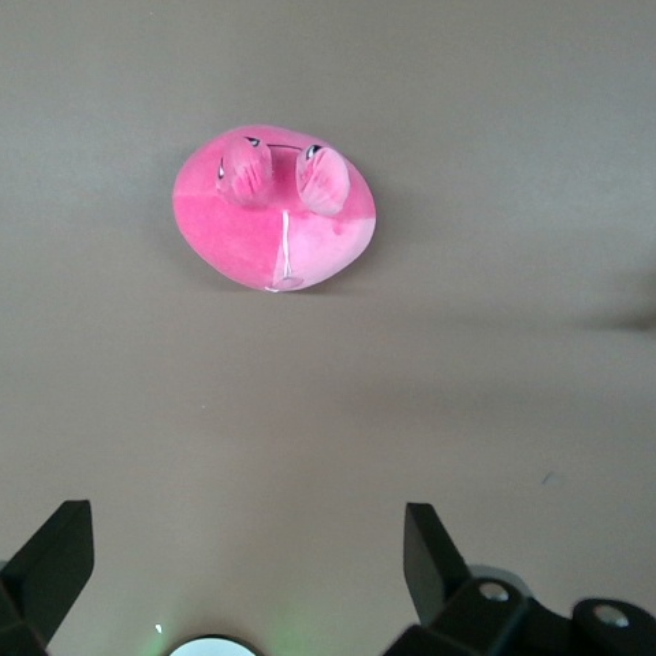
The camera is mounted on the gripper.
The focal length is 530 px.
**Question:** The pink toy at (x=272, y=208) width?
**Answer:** about 16.1 cm

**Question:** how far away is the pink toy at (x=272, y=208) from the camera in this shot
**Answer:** about 42.9 cm

